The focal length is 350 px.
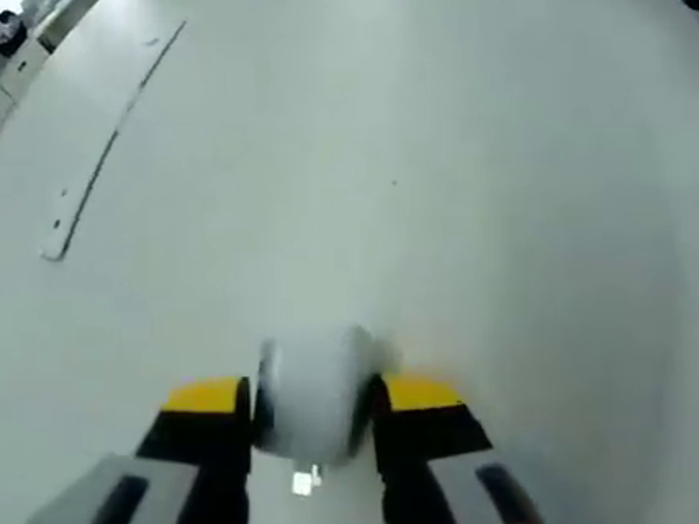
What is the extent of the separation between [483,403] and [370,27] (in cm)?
24.0

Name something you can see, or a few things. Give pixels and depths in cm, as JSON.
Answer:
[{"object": "large white table", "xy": [464, 187], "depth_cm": 15.2}, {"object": "white charger adapter", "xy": [313, 402], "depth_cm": 9.0}, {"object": "thin pale strip", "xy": [76, 203], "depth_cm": 22.8}]

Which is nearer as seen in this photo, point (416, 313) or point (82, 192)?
point (416, 313)

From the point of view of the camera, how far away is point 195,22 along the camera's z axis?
285mm

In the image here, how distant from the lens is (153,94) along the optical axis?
0.819ft

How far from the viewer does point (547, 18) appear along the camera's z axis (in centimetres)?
17.2

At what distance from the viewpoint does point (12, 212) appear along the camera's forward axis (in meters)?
0.28

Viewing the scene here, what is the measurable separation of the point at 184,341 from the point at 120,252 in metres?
0.09

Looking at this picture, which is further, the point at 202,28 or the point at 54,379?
the point at 202,28

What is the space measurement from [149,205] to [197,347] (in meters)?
0.11

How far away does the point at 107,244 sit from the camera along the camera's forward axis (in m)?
0.20

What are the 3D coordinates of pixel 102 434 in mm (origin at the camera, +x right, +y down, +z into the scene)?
(-145, 114, 152)

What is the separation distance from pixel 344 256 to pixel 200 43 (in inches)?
10.56

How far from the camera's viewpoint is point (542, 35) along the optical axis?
16.8 cm

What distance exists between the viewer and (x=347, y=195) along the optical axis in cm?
16.5

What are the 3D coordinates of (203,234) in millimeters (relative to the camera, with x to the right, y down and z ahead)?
(-80, -14, 179)

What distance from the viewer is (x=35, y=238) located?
9.20 inches
